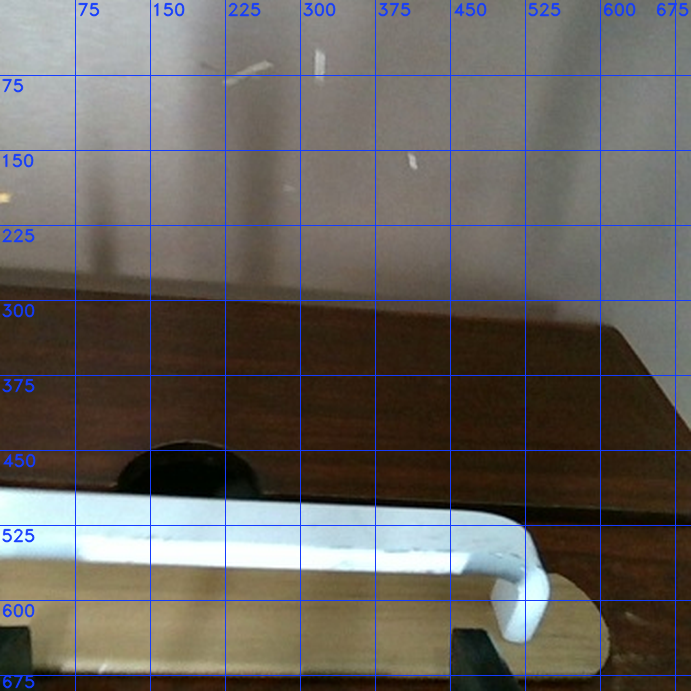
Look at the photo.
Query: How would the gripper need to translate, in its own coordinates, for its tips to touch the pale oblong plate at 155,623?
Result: Left 2.0 centimeters / up 0.6 centimeters / back 0.1 centimeters.
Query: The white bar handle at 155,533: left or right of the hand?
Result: Left.
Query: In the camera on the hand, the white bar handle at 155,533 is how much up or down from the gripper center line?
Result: Up 3.2 centimeters.
